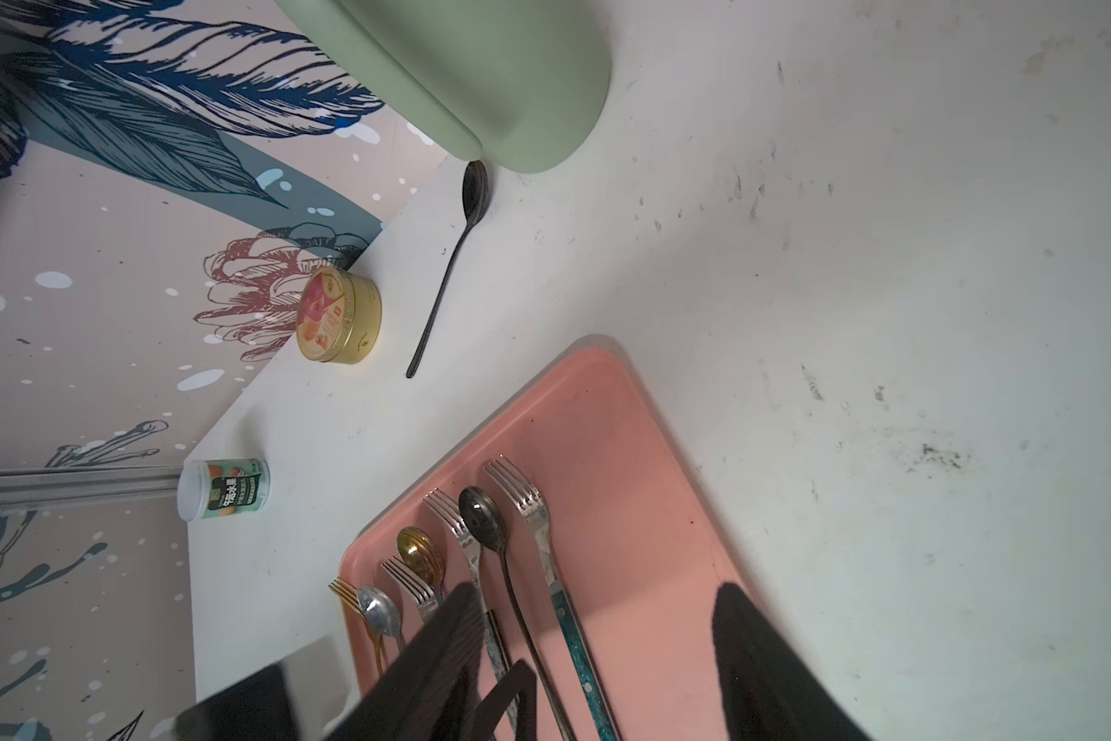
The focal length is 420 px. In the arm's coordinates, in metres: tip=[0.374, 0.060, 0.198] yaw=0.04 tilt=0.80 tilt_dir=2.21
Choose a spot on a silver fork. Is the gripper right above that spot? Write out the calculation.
Silver fork: at (505, 473)
Going straight down, the gripper lands at: (750, 506)
Offset right in the picture ≈ -0.197 m
Offset up in the picture ≈ 0.011 m
Picture right, in the arm's axes = (cos(yaw), sin(yaw)) = (cos(0.04), sin(0.04)) = (0.999, 0.040)
Picture up, in the arm's axes = (-sin(yaw), cos(yaw)) = (-0.040, 0.999)
Move = offset right · picture right + offset up · picture up = -0.197 · (0.999, 0.040) + 0.011 · (-0.040, 0.999) = (-0.197, 0.003) m
Target = tip + move = (0.374, 0.060) + (-0.197, 0.003) = (0.177, 0.063) m
Length of the move = √((-0.197)² + 0.003²) = 0.197 m
Lined up (within 0.02 m)? 0.197 ≥ 0.02, so no
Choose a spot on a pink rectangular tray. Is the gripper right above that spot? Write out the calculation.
Pink rectangular tray: at (645, 563)
Going straight down, the gripper lands at: (750, 506)
Offset right in the picture ≈ -0.071 m
Offset up in the picture ≈ -0.040 m
Picture right, in the arm's axes = (cos(yaw), sin(yaw)) = (cos(0.04), sin(0.04)) = (0.999, 0.040)
Picture up, in the arm's axes = (-sin(yaw), cos(yaw)) = (-0.040, 0.999)
Move = offset right · picture right + offset up · picture up = -0.071 · (0.999, 0.040) + (-0.040) · (-0.040, 0.999) = (-0.069, -0.043) m
Target = tip + move = (0.374, 0.060) + (-0.069, -0.043) = (0.305, 0.017) m
Length of the move = √((-0.069)² + (-0.043)²) = 0.081 m
Lined up (within 0.02 m)? 0.081 ≥ 0.02, so no
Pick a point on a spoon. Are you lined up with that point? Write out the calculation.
Spoon: at (476, 184)
Going straight down, the gripper lands at: (750, 506)
Offset right in the picture ≈ -0.229 m
Offset up in the picture ≈ 0.257 m
Picture right, in the arm's axes = (cos(yaw), sin(yaw)) = (cos(0.04), sin(0.04)) = (0.999, 0.040)
Picture up, in the arm's axes = (-sin(yaw), cos(yaw)) = (-0.040, 0.999)
Move = offset right · picture right + offset up · picture up = -0.229 · (0.999, 0.040) + 0.257 · (-0.040, 0.999) = (-0.239, 0.248) m
Target = tip + move = (0.374, 0.060) + (-0.239, 0.248) = (0.135, 0.308) m
Length of the move = √((-0.239)² + 0.248²) = 0.344 m
Lined up (within 0.02 m)? 0.344 ≥ 0.02, so no
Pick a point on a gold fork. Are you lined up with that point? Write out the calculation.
Gold fork: at (340, 586)
Going straight down, the gripper lands at: (750, 506)
Offset right in the picture ≈ -0.402 m
Offset up in the picture ≈ -0.103 m
Picture right, in the arm's axes = (cos(yaw), sin(yaw)) = (cos(0.04), sin(0.04)) = (0.999, 0.040)
Picture up, in the arm's axes = (-sin(yaw), cos(yaw)) = (-0.040, 0.999)
Move = offset right · picture right + offset up · picture up = -0.402 · (0.999, 0.040) + (-0.103) · (-0.040, 0.999) = (-0.397, -0.119) m
Target = tip + move = (0.374, 0.060) + (-0.397, -0.119) = (-0.023, -0.059) m
Length of the move = √((-0.397)² + (-0.119)²) = 0.414 m
Lined up (within 0.02 m)? 0.414 ≥ 0.02, so no
